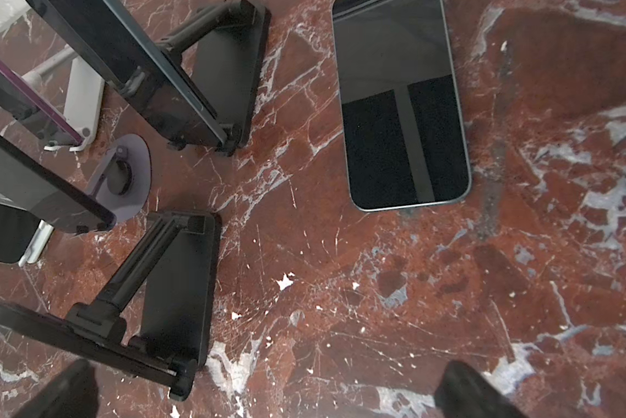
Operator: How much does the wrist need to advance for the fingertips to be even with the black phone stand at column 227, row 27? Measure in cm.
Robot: 27.8 centimeters
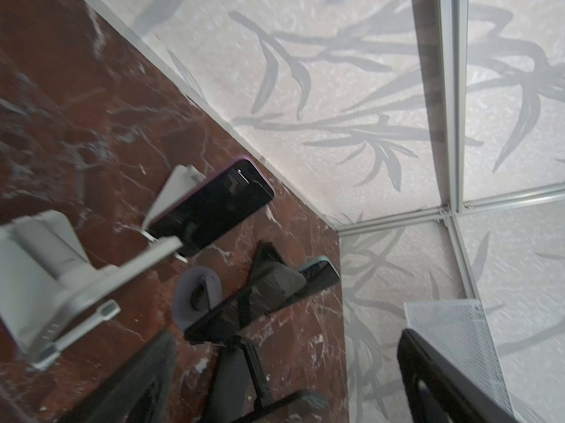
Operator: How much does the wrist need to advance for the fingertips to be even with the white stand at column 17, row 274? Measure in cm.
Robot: 9.4 centimeters
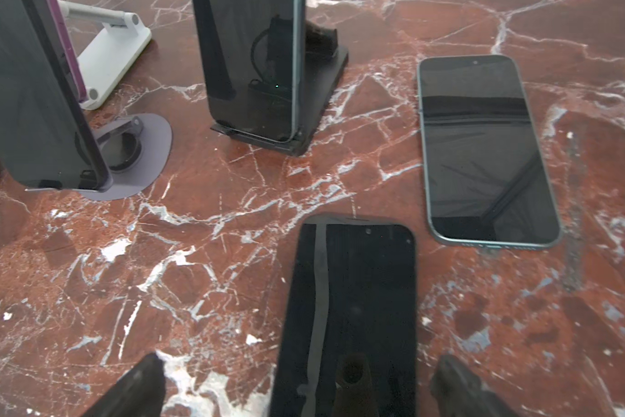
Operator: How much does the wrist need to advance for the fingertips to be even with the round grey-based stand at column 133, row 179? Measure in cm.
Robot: 16.5 centimeters
